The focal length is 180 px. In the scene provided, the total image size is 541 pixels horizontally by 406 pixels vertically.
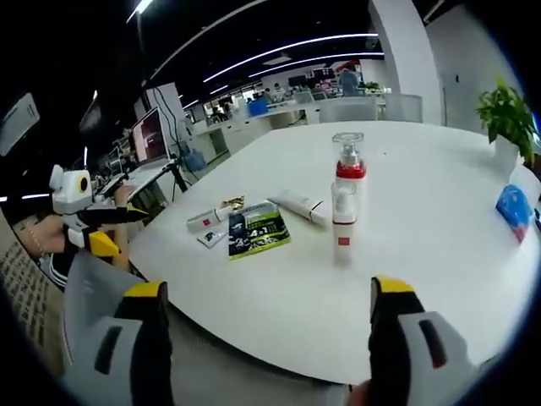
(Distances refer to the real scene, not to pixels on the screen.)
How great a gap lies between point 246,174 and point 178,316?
19.59 inches

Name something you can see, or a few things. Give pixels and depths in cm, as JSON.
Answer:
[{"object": "monitor", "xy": [145, 135], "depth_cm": 62.4}]

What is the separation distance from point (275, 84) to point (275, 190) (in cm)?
580.7

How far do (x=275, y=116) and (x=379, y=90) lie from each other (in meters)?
3.402

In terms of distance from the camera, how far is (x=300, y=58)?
431.6 cm

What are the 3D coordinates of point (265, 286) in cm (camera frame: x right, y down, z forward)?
(-0.6, 12.3, 24.2)

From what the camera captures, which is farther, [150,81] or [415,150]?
[150,81]

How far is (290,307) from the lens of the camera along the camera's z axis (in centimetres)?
20.3

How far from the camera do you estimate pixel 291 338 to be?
165 mm

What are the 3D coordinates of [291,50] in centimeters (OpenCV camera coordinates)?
(66.7, -459.4, 386.5)

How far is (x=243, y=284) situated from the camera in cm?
25.4

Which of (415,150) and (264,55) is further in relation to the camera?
(264,55)

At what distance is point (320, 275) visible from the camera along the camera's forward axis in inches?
9.11

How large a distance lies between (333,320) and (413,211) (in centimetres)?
25.3

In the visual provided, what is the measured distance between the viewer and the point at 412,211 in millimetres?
260

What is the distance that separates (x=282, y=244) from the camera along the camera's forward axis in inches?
11.96

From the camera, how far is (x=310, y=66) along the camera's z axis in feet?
14.492

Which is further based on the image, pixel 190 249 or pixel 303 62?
pixel 303 62
